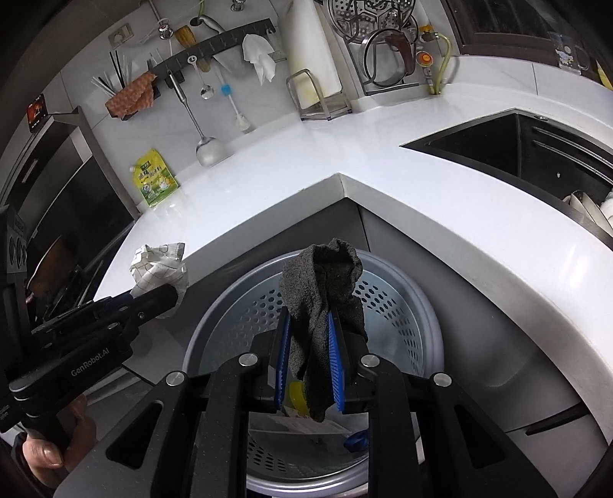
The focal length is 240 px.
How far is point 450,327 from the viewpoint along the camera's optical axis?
0.722 ft

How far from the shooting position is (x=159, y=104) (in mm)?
525

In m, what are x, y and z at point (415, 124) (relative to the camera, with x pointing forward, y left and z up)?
(0.328, -0.188, 0.239)

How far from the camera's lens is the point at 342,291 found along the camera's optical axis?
12.2 centimetres

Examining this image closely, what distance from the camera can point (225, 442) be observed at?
4.1 centimetres

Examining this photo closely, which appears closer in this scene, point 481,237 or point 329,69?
point 481,237

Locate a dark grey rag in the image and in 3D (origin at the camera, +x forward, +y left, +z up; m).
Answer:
[322,299], at (0.114, -0.007, -0.019)

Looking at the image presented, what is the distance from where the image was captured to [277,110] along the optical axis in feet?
2.269

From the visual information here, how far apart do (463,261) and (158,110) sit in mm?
870

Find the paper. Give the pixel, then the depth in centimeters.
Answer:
(159,266), 14.8 centimeters

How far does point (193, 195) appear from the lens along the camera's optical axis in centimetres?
47.7

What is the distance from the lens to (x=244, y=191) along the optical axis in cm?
33.9

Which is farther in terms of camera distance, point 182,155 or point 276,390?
point 182,155

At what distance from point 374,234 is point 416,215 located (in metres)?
0.151

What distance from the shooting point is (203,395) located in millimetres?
63

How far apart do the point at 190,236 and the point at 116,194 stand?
562 millimetres

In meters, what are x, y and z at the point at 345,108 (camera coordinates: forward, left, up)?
(0.554, -0.106, 0.428)

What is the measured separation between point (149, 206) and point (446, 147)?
83.5 centimetres
